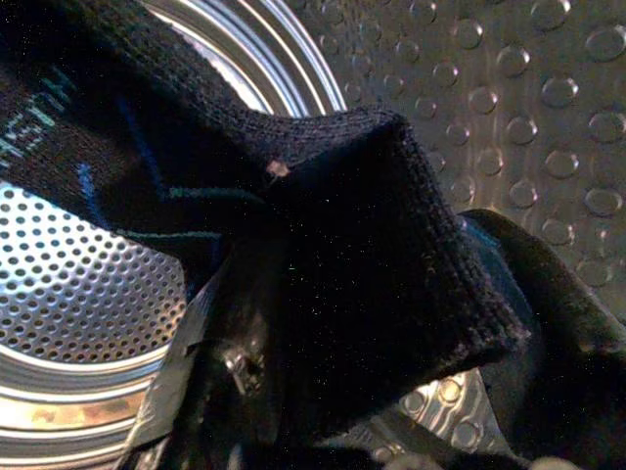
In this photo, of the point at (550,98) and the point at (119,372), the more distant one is the point at (119,372).
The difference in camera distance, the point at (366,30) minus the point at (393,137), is 30.8 centimeters.
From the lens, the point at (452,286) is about 5.6 centimeters away.
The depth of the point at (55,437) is 41.6 centimeters.
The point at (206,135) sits 6.6 centimeters from the camera.
